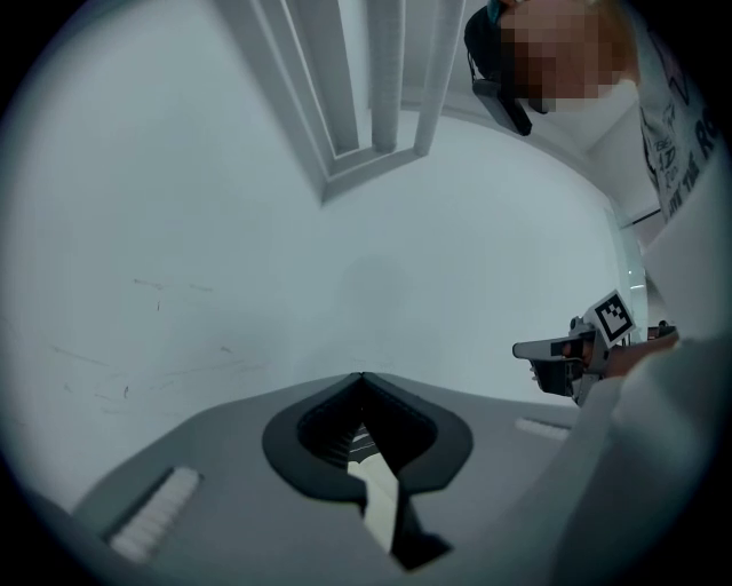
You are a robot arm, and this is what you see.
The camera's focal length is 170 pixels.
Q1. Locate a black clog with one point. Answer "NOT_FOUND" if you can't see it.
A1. NOT_FOUND

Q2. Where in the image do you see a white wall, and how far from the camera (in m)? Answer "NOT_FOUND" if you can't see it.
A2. (229, 252), 0.34 m

